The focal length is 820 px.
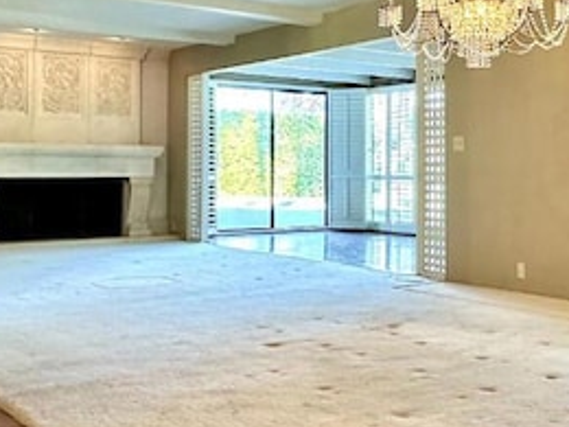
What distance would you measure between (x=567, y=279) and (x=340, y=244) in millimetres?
5451

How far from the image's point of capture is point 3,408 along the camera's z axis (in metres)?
3.86

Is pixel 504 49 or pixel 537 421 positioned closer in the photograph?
pixel 537 421

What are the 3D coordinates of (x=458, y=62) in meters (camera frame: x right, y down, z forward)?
(1.58, -1.38, 7.27)

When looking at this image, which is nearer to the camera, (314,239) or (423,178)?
(423,178)

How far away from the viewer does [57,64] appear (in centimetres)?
1211

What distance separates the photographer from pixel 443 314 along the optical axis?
5.77 metres

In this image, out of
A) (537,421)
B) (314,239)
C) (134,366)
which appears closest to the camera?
(537,421)

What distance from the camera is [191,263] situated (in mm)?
9148

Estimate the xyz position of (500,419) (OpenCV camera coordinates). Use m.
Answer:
(0.89, 0.86, 3.34)

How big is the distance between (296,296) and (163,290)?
1.22m

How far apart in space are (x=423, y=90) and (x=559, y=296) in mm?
2557

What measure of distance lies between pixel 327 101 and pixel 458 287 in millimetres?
8081

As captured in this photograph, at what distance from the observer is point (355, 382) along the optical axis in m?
4.03

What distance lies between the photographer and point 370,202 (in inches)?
554

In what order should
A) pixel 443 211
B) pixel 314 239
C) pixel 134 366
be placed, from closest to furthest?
1. pixel 134 366
2. pixel 443 211
3. pixel 314 239

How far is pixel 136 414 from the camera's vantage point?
144 inches

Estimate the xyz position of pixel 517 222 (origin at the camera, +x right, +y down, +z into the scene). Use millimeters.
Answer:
(1956, 80, 6691)

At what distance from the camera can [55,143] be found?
39.4 ft

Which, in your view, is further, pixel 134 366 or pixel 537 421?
pixel 134 366

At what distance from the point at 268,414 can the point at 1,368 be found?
5.53 feet

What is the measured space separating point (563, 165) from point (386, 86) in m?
7.65

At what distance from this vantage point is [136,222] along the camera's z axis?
12603 mm
